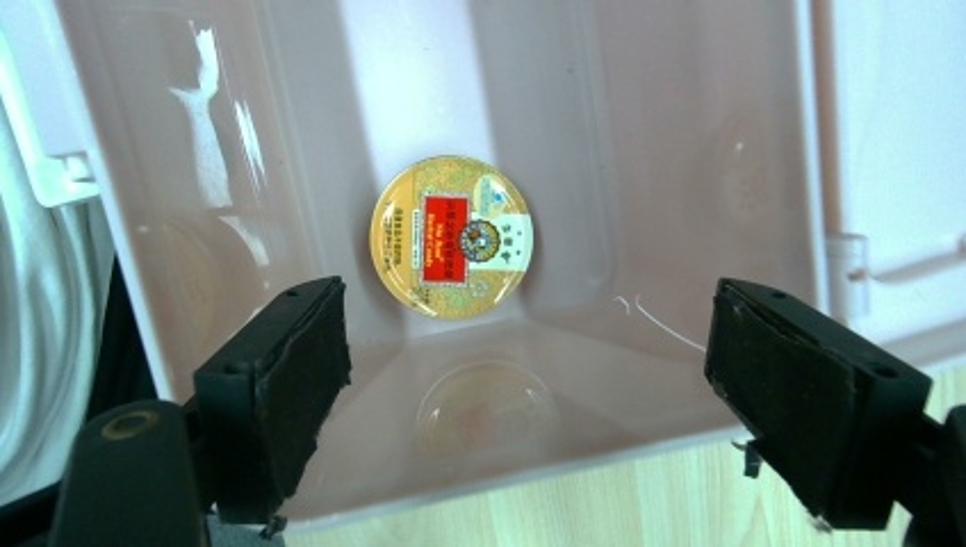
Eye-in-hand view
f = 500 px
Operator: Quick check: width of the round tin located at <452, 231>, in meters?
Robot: 0.069 m.
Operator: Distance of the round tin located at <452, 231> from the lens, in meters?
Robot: 0.212 m.
